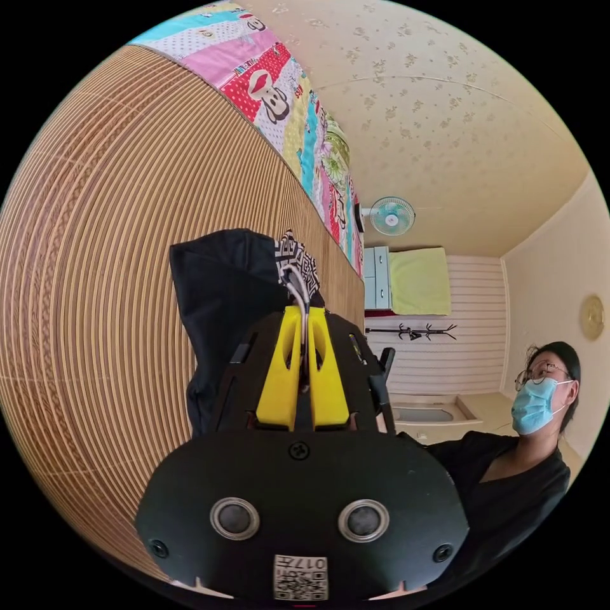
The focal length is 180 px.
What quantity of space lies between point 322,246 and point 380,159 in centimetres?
109.8

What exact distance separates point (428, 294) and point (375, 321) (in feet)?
3.098

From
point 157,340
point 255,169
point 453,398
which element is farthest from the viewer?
point 453,398

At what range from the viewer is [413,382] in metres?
2.574

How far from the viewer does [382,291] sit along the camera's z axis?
7.947ft

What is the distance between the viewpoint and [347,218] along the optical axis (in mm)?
1088

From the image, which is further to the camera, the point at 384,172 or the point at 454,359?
the point at 454,359

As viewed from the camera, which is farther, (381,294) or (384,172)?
(381,294)

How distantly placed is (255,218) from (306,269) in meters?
0.215

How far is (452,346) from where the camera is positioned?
2.330 meters

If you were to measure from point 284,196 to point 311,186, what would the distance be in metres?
0.275

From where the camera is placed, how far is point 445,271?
86.69 inches

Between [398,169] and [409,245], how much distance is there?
60.87 inches

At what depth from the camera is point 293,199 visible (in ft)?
1.362

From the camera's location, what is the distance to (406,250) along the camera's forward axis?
2465 millimetres

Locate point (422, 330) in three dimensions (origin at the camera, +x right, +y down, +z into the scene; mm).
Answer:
(1800, 278, 2486)

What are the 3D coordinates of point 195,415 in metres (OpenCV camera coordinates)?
(-0.143, 0.130, 0.180)

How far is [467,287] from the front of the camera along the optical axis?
2.277 metres

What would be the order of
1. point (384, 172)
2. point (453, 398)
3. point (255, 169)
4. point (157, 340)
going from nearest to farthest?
point (157, 340) → point (255, 169) → point (384, 172) → point (453, 398)

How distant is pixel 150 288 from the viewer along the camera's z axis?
14.5cm

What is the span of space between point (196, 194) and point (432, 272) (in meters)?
2.951

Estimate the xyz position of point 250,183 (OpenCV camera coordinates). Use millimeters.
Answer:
(-105, -236, 270)

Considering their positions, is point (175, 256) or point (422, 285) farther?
point (422, 285)
